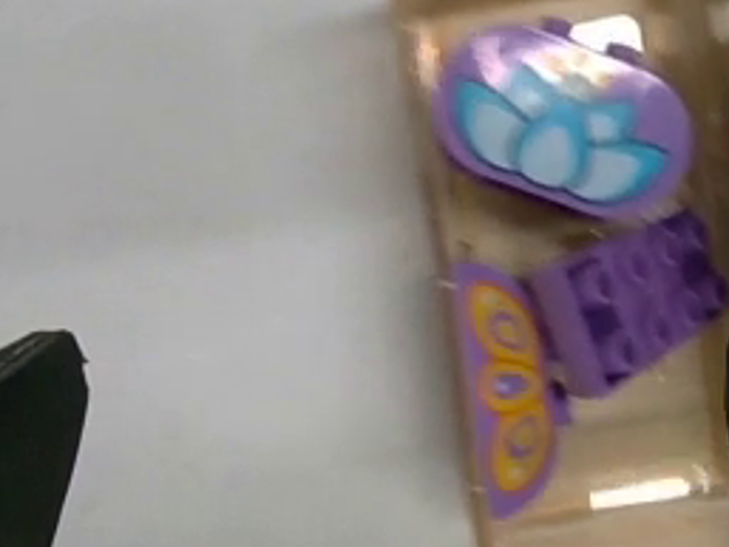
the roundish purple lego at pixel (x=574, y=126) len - 6.2 centimetres
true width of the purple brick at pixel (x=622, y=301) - 3.1 centimetres
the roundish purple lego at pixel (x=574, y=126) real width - 3.8 centimetres
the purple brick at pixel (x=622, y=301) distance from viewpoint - 26.0 centimetres
